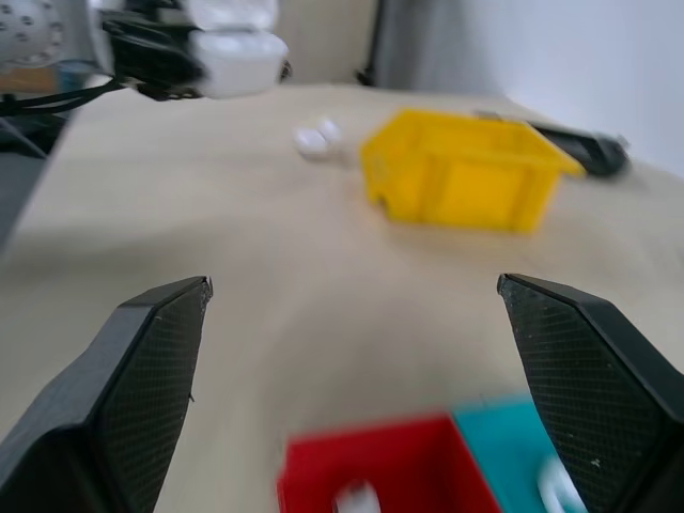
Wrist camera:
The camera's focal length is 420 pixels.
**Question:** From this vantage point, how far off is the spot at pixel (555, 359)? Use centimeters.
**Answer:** approximately 7.9 centimeters

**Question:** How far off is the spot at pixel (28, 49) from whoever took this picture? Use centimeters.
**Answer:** approximately 24.0 centimeters

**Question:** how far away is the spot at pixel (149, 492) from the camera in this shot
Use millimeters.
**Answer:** approximately 68 millimeters

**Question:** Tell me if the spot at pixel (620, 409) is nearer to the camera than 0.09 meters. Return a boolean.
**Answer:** true

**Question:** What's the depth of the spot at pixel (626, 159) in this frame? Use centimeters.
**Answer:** approximately 58.5 centimeters

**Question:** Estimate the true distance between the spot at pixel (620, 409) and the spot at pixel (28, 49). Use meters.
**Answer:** approximately 0.318 meters

